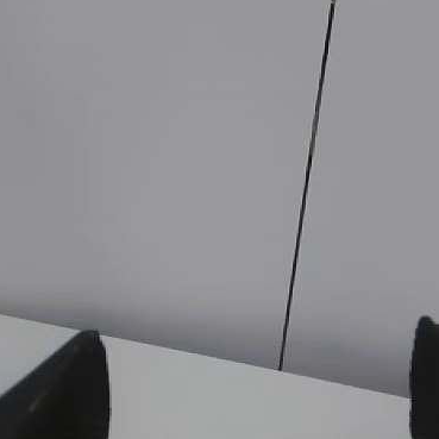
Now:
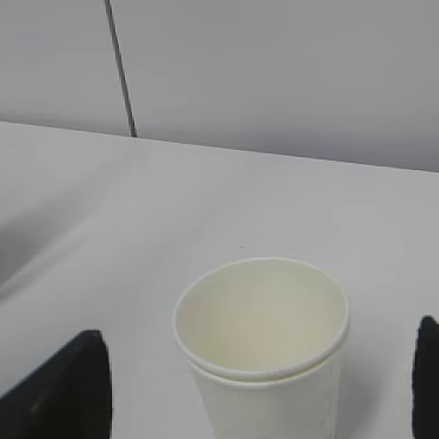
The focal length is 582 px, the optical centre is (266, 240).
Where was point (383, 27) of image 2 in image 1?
[183, 241]
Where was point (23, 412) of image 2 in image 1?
on the gripper
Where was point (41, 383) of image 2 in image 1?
on the gripper
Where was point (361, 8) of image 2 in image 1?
[166, 225]
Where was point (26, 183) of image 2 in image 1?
out of view
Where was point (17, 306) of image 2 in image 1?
out of view
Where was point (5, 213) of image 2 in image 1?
out of view
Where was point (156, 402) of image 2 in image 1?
out of view
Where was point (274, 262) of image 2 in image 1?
out of view
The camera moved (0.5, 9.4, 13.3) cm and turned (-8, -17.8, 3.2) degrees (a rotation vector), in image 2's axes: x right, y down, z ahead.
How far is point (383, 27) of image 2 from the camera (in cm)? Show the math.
In image 1: (183, 241)
Lens distortion: small
Without the rotation = (183, 241) rotated by (8, 17.8, -3.2) degrees = (363, 158)
Shift in y = 158 - 27 = 131 px
Pixels from centre = 158 - 240 = -82 px
Depth = (focal length * move down - pixels from centre * move ahead) / shift = (582 * 9.4 - (-82) * 13.3) / 131 = (5470.8 - (-1090.6)) / 131 = 6561.4 / 131 = 50.1 cm
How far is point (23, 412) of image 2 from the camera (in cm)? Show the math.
In image 1: it moves with the camera, so can't triangulate
Estimated depth: about 8.5 cm
